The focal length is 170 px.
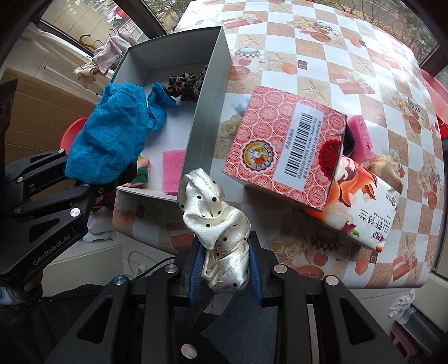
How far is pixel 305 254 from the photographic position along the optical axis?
9.23 inches

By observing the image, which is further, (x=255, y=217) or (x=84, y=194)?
(x=255, y=217)

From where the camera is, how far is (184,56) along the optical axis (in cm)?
26.6

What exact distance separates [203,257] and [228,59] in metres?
0.33

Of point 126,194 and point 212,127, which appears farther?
point 126,194

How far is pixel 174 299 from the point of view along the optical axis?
6.5 centimetres

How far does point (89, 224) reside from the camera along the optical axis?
812 mm

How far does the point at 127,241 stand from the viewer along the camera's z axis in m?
0.99

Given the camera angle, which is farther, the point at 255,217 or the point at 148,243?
the point at 148,243

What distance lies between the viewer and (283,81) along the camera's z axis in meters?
0.26

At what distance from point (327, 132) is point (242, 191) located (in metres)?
0.17

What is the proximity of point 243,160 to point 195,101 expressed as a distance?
233mm

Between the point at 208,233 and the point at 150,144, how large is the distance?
276mm

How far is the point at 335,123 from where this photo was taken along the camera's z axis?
0.334 ft

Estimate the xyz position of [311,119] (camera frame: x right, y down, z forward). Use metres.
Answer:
(0.062, -0.052, 0.105)

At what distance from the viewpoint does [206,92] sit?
0.645ft

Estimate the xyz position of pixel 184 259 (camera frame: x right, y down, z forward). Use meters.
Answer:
(-0.022, 0.038, 0.088)

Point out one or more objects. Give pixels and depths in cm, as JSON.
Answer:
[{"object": "cream polka-dot scrunchie", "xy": [216, 213], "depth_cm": 9.7}, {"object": "blue cloth", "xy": [109, 140], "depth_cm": 8.8}, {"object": "tissue pack", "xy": [361, 207], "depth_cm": 16.6}, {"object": "pink sponge", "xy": [361, 137], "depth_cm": 18.4}, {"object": "red patterned carton", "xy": [282, 149], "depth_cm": 10.9}]
